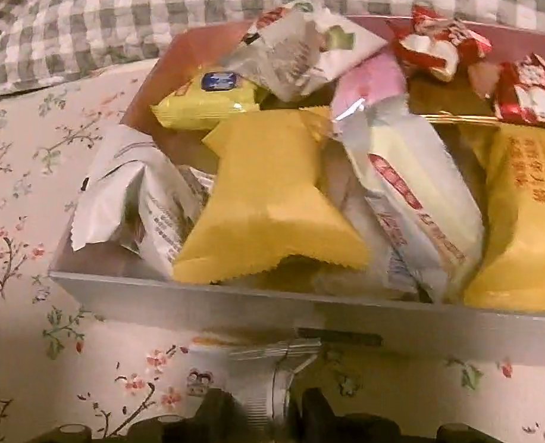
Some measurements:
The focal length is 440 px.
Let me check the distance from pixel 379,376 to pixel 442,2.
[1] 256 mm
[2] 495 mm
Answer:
1
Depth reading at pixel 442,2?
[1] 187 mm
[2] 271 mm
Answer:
2
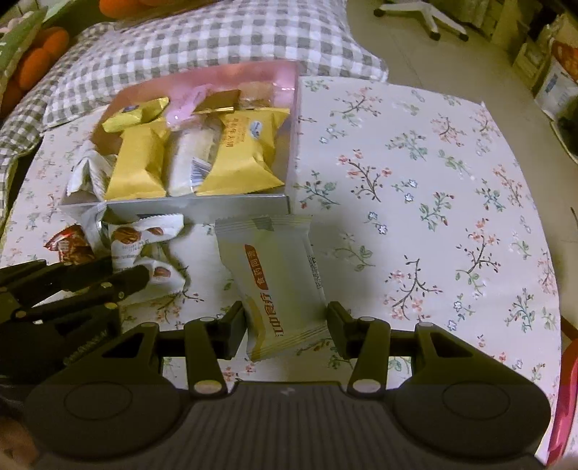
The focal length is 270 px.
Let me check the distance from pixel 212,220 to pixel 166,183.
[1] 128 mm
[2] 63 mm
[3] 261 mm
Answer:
2
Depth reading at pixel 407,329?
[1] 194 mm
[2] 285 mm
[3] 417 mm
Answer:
1
